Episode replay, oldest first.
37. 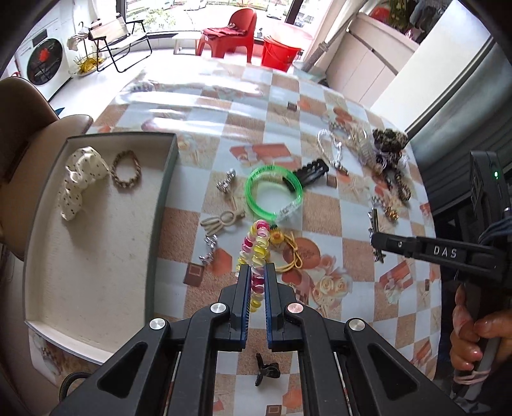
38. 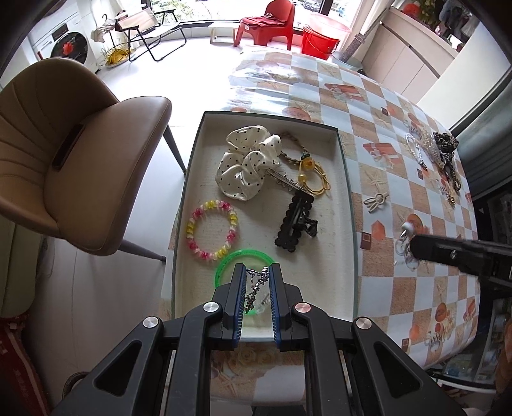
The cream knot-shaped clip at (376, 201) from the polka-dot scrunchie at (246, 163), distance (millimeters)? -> about 214mm
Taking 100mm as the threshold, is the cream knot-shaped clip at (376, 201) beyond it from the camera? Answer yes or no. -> yes
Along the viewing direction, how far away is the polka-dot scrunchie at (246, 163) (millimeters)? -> about 225mm
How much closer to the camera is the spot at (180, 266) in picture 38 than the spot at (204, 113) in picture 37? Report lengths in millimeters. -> 91mm
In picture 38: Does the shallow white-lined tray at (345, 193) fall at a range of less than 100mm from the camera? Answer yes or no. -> no
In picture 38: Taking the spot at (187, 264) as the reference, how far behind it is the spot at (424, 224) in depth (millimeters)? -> about 67mm
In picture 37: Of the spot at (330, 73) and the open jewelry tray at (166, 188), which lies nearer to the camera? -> the open jewelry tray at (166, 188)
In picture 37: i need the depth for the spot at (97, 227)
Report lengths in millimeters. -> about 188mm
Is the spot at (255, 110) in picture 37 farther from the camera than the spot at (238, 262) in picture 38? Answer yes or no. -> yes
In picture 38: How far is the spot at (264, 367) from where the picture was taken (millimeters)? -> about 192mm
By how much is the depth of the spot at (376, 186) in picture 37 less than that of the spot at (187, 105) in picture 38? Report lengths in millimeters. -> 676mm
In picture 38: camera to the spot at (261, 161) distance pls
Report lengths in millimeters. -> about 217mm
